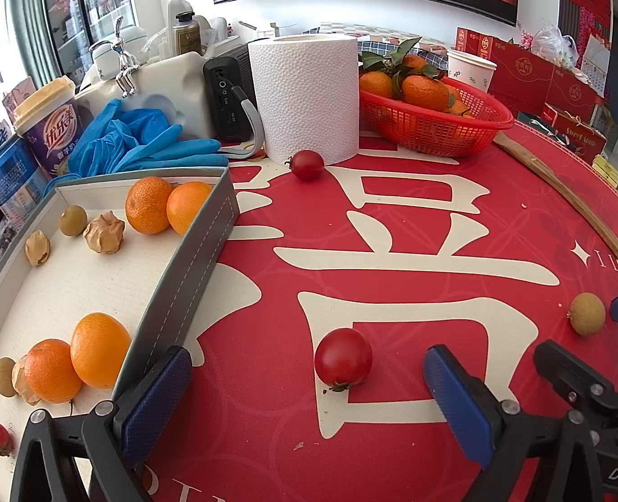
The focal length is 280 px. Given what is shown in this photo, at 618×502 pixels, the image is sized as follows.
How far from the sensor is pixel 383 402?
0.321 feet

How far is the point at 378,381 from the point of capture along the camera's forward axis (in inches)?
4.10

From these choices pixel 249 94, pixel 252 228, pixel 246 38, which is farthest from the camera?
pixel 246 38

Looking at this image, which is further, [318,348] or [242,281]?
[242,281]

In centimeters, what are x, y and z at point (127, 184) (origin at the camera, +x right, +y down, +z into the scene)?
(-13.3, -5.2, 16.9)

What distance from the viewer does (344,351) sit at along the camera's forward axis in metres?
0.10

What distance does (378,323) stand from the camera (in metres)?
0.12

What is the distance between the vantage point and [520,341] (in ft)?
0.35

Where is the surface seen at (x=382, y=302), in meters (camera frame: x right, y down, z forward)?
(0.035, 0.025, 0.129)

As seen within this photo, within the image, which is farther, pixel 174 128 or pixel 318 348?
pixel 174 128

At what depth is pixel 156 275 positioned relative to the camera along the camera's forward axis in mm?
143

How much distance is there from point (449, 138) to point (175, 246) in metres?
0.21

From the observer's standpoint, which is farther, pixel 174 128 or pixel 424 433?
pixel 174 128

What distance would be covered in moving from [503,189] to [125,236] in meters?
0.30

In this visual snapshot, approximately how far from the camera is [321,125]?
18.2cm

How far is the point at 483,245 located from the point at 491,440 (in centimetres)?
12.9

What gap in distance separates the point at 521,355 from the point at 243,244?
16.6cm

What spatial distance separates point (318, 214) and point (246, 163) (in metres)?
0.09

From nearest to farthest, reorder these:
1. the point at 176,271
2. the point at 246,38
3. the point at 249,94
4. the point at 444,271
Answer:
the point at 176,271, the point at 444,271, the point at 249,94, the point at 246,38

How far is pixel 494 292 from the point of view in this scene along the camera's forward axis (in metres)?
0.13

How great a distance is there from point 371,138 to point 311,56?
0.11 meters

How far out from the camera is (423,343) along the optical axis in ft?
0.37

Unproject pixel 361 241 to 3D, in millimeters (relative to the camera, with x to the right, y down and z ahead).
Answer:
(30, -5, 155)
